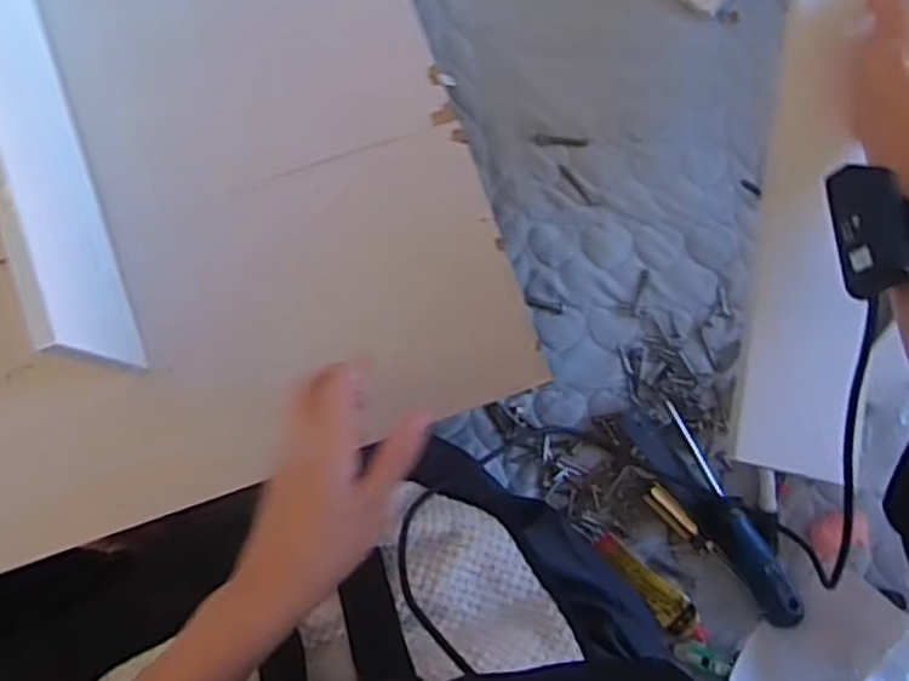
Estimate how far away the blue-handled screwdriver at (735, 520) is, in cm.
63.1
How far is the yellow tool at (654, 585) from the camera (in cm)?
63.6
